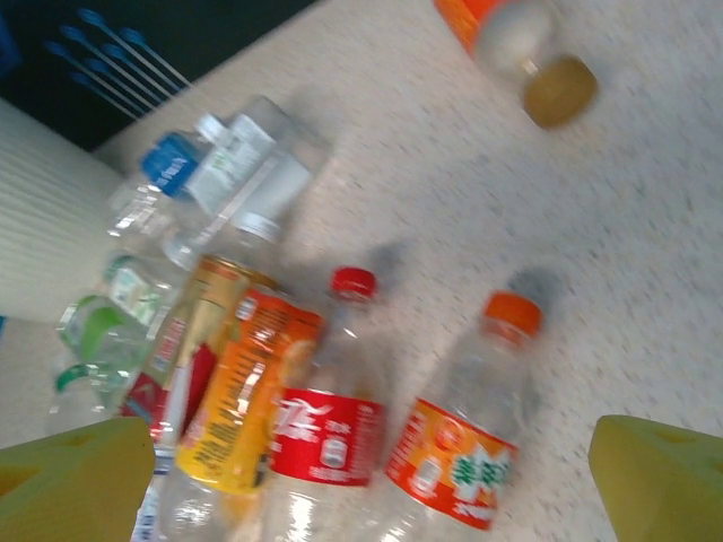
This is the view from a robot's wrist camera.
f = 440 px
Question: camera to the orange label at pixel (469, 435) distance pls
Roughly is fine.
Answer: ~20 centimeters

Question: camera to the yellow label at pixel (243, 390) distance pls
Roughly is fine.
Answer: ~28 centimeters

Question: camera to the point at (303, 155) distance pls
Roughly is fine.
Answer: ~37 centimeters

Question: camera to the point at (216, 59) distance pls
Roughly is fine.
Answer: ~55 centimeters

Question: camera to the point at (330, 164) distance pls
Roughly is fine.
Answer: ~39 centimeters

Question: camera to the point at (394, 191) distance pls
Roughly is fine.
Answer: ~34 centimeters

